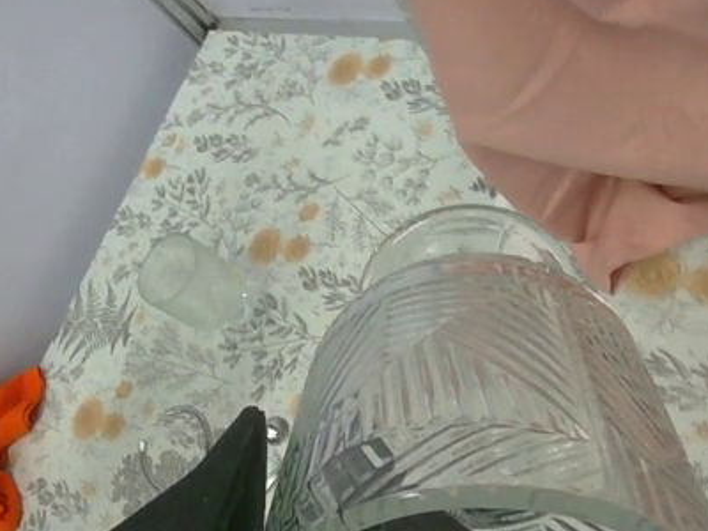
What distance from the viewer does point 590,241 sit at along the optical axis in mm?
563

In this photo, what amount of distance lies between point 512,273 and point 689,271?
458 mm

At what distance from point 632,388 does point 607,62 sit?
30.0cm

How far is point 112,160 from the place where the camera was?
3.057 ft

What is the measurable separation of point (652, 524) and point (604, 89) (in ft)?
1.106

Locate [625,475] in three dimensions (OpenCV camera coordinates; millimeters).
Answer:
(34, 27, 97)

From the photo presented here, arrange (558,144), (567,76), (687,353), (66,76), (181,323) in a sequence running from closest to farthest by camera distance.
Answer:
(567,76), (558,144), (687,353), (181,323), (66,76)

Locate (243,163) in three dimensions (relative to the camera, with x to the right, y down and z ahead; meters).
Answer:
(-0.119, -0.107, 0.823)

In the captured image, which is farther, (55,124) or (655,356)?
(55,124)

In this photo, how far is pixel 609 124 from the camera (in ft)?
1.345

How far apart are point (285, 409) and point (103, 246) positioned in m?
0.356

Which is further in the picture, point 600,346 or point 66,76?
point 66,76

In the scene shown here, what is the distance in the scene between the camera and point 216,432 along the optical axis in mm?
691

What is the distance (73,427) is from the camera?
789 millimetres

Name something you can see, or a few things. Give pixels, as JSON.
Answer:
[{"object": "ribbed clear glass", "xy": [482, 372]}]

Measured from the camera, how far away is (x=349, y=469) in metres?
0.101

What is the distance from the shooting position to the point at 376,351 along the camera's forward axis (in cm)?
12.3

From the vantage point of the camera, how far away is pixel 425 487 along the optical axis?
92 mm
